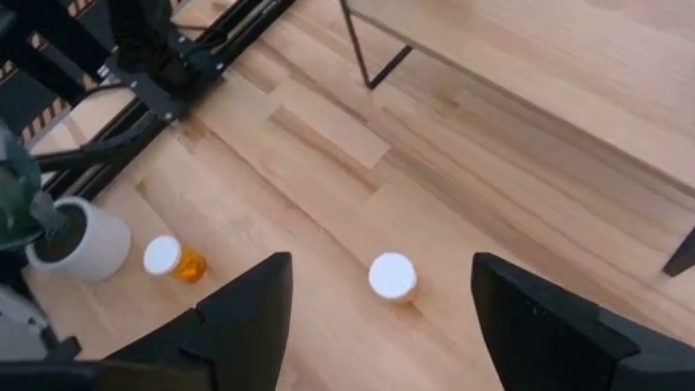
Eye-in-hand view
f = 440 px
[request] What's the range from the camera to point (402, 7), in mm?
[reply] 447 millimeters.
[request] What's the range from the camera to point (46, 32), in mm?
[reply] 855 millimeters.
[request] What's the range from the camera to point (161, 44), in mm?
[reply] 571 millimeters.
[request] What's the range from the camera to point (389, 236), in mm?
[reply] 507 millimeters.
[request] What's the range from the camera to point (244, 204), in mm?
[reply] 572 millimeters.
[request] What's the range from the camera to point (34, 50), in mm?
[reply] 1274 millimeters.
